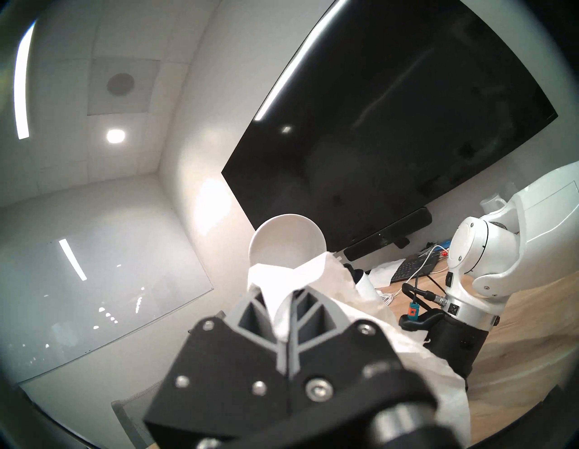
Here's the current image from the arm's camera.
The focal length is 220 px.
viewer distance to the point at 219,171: 1929 millimeters
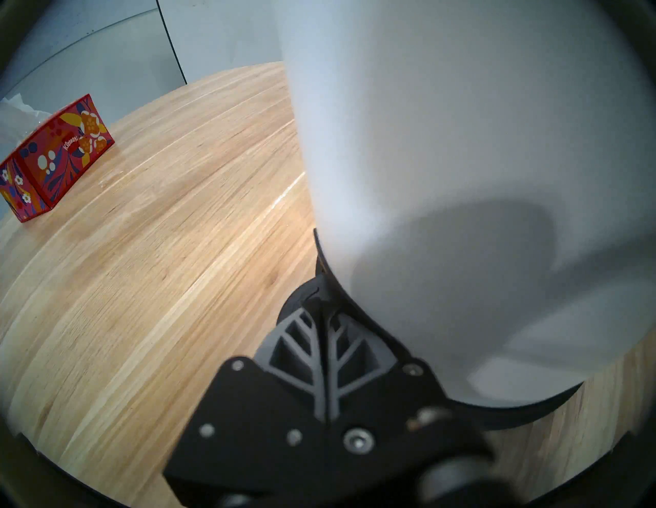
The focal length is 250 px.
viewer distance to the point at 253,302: 152 millimeters
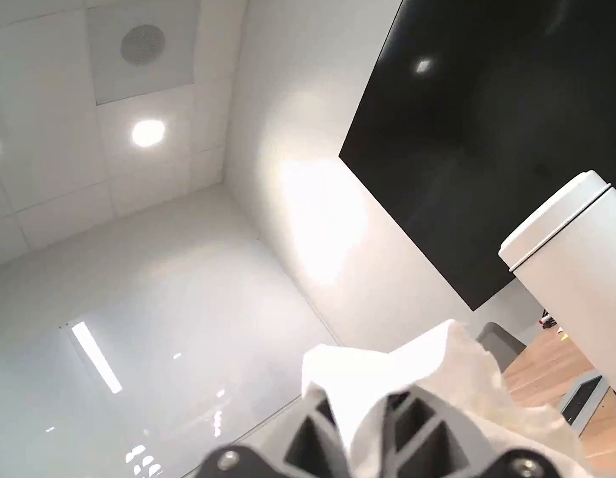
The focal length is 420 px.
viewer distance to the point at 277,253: 3232 millimeters
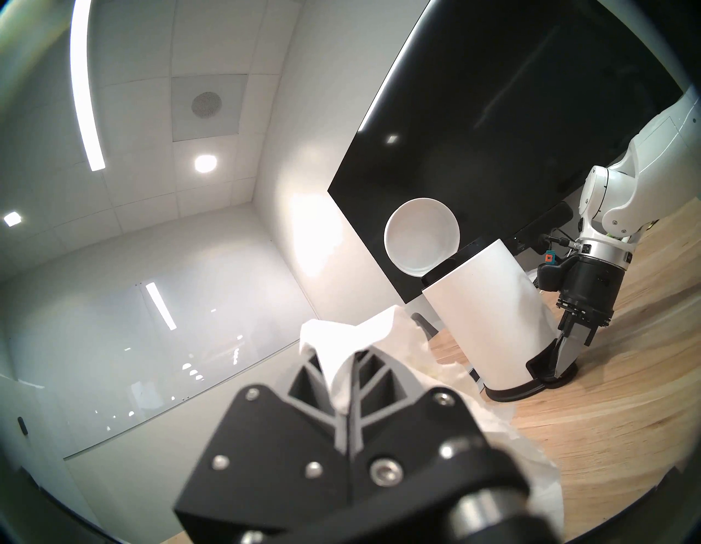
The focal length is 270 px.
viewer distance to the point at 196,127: 2028 millimeters
